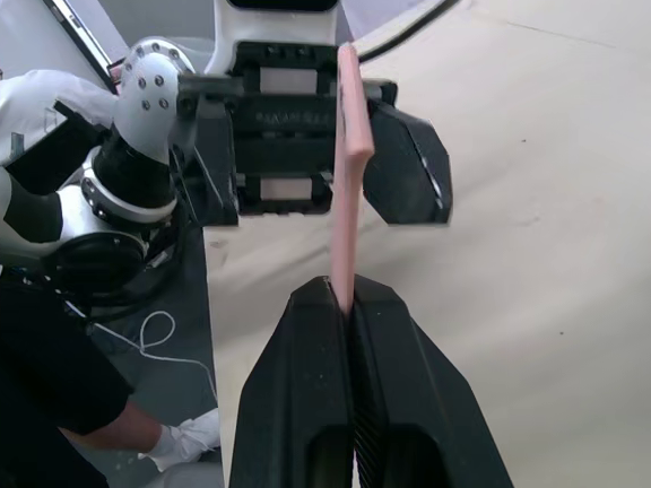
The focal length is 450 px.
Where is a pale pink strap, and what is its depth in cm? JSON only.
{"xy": [354, 138], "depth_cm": 6.7}
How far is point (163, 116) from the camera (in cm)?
25.7
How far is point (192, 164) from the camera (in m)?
0.126
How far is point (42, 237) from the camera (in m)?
0.304
